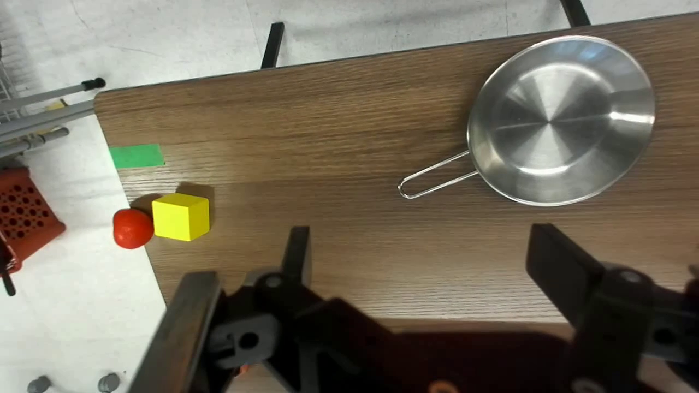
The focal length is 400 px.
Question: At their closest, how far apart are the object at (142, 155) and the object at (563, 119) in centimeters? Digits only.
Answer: 24.6

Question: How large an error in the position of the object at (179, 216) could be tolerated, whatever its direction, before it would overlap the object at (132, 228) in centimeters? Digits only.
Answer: 1.6

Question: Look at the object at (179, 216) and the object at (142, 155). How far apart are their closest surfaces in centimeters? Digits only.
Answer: 3.0

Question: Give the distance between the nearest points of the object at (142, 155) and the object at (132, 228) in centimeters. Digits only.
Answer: 4.1

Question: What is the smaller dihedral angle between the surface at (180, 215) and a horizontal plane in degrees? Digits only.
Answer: 2

